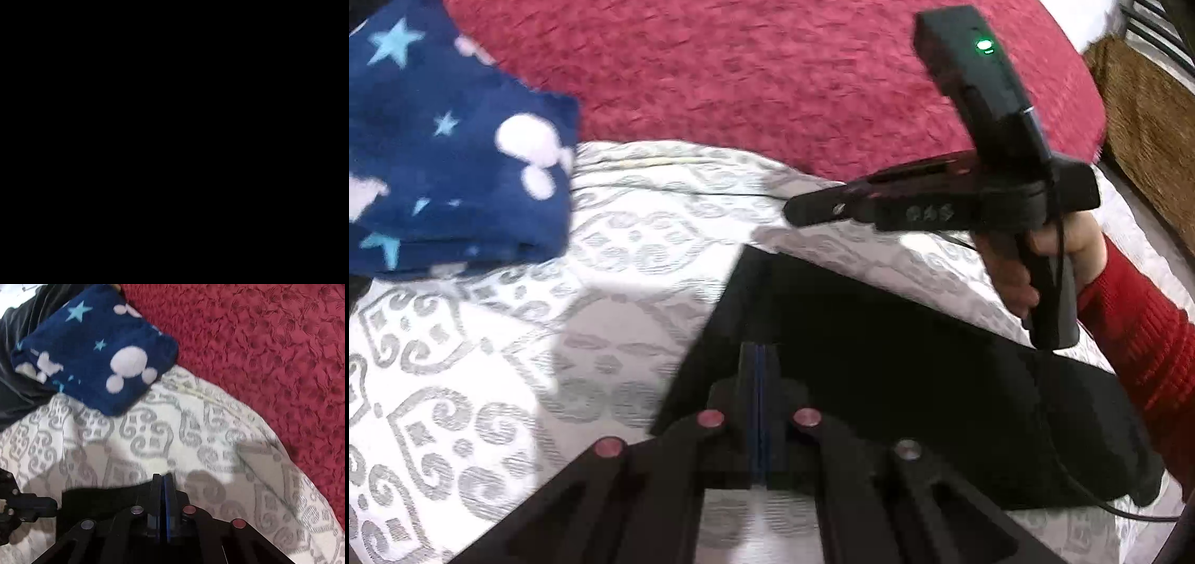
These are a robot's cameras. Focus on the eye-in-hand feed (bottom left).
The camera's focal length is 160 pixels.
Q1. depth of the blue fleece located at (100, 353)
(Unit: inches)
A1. 9.7in

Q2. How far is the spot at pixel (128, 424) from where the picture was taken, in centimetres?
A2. 23.8cm

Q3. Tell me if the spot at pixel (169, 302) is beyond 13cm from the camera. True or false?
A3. true

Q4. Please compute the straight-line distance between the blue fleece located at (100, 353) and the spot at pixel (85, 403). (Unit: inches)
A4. 3.7in

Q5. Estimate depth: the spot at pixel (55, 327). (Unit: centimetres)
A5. 21.0cm

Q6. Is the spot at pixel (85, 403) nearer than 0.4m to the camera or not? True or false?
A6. true

